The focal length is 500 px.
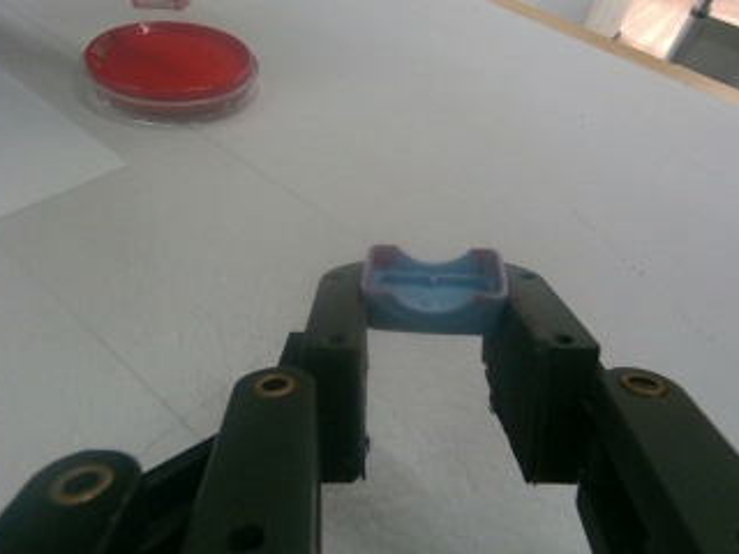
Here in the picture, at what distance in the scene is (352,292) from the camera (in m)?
0.082

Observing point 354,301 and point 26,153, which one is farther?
point 26,153

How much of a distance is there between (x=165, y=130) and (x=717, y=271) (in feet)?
0.821

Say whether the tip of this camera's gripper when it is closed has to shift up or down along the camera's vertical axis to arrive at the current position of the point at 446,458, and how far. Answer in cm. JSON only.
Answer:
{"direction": "down", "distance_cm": 4.4}

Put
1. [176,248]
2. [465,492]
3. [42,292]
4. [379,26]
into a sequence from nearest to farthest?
[465,492]
[42,292]
[176,248]
[379,26]

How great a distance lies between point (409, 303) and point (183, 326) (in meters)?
0.102

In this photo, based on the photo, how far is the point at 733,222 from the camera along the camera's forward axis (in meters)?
0.240

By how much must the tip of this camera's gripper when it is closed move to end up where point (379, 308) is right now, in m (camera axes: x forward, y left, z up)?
(-0.032, 0.010, 0.001)

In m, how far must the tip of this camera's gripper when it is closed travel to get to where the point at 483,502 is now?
0.061

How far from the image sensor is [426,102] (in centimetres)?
27.5

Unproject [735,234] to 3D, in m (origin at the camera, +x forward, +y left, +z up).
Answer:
(0.234, -0.175, 0.020)

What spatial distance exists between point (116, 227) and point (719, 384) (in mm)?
220

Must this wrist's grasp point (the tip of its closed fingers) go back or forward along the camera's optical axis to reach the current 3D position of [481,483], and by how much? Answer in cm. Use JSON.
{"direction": "forward", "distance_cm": 2.4}

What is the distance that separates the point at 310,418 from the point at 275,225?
147 millimetres

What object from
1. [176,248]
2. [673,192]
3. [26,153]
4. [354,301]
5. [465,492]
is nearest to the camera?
[354,301]

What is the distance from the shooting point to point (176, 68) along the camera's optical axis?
0.239m

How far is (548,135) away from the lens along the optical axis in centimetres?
27.1

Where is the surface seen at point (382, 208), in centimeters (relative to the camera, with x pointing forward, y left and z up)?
(21.0, -0.5, 2.8)

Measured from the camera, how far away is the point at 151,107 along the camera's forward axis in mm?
219

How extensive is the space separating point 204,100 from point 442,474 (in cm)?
18.5

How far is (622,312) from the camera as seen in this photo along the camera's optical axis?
18.8cm

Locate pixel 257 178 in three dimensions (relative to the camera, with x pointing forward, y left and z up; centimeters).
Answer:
(21.1, 4.7, 4.1)

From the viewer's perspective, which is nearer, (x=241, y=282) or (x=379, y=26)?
(x=241, y=282)

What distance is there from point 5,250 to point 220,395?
92 mm

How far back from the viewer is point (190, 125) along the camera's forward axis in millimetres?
230

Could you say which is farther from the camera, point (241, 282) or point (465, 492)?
point (241, 282)

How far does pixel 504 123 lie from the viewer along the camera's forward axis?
273 mm
